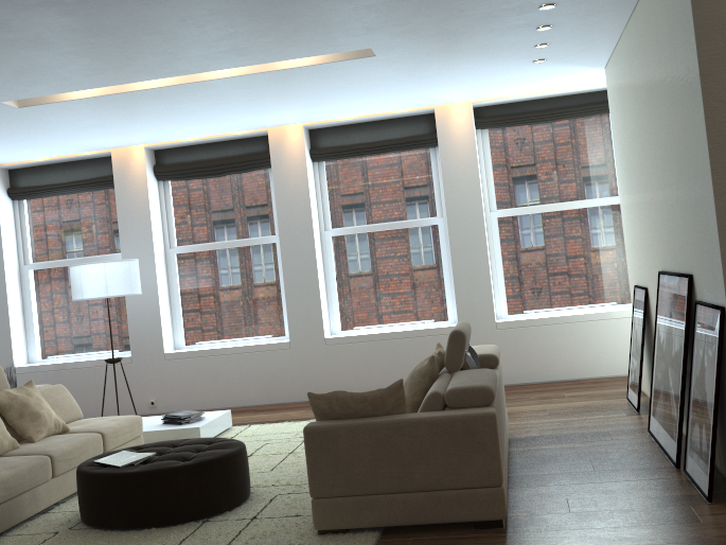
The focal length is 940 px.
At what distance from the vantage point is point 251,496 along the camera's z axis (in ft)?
19.6

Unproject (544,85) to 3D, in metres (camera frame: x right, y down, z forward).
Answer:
(1.80, -1.86, 9.30)

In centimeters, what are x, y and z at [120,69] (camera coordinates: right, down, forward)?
(-176, -147, 674)

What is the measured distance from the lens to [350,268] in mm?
10499

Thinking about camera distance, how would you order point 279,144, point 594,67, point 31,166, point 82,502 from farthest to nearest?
point 31,166
point 279,144
point 594,67
point 82,502

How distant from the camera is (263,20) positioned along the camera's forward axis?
19.3ft

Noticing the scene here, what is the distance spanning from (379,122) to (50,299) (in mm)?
4420

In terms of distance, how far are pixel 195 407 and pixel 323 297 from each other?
6.18 feet

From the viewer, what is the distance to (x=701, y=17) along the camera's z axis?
4782 mm

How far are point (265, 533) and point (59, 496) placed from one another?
1.94 meters

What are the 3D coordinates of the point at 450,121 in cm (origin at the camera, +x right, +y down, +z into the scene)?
(93, -161, 996)

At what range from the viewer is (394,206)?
10.4 metres

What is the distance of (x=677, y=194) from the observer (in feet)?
19.0

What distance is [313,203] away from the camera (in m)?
10.3

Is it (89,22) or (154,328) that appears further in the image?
(154,328)

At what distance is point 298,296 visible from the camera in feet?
33.6

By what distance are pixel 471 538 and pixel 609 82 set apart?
16.9ft

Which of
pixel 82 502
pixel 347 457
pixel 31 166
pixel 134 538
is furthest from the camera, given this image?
pixel 31 166

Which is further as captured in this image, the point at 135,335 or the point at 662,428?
the point at 135,335

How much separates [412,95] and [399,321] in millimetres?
2622

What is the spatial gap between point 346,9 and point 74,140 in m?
4.70

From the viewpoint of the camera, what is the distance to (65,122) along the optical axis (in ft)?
28.0

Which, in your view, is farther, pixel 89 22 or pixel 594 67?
pixel 594 67
